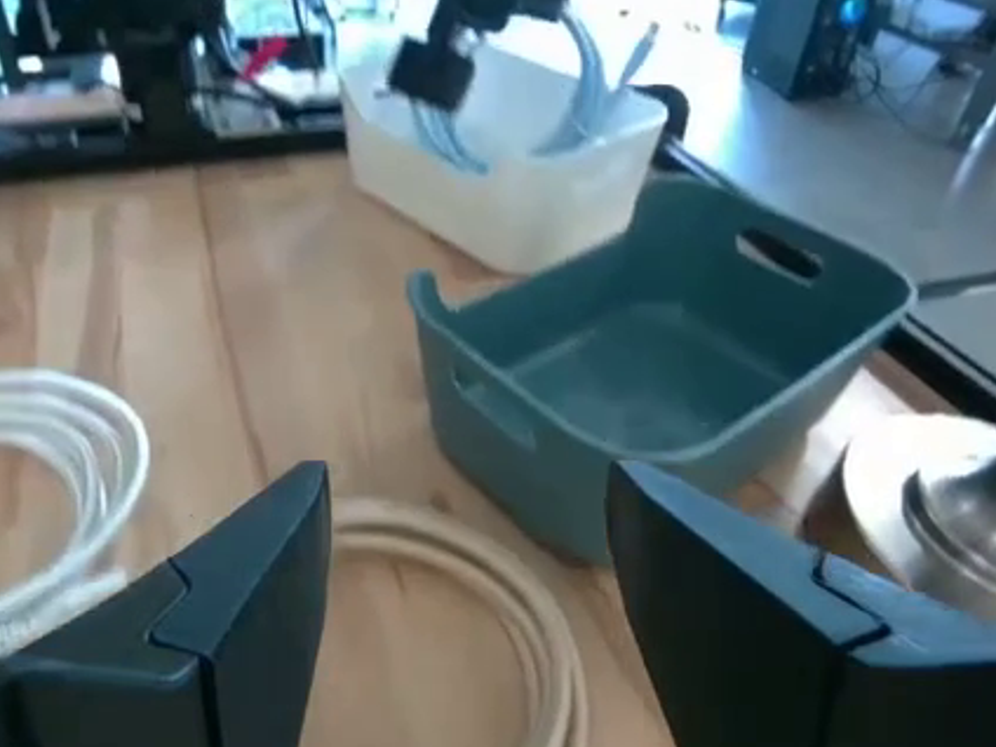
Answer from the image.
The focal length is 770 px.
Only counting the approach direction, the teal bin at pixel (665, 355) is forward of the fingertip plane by 11.5 inches.
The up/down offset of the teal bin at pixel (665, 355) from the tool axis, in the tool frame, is 3.1 inches down.
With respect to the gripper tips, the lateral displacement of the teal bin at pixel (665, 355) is 4.9 inches right.
